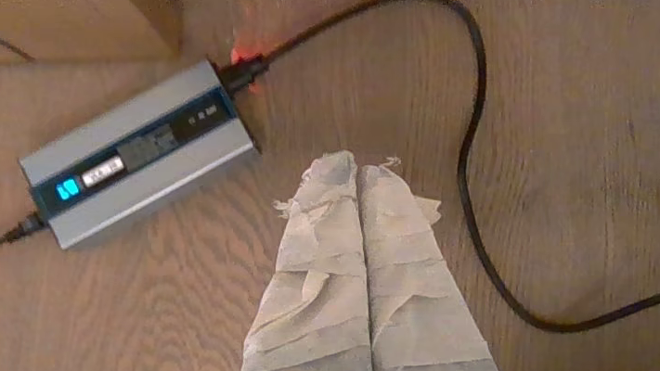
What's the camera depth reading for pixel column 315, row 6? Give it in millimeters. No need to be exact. 629
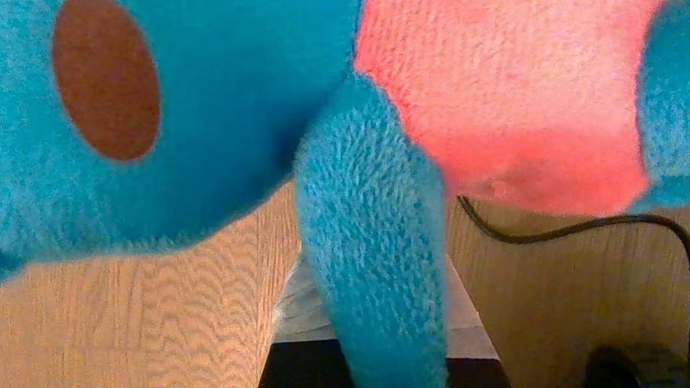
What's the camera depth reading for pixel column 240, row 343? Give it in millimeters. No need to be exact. 556
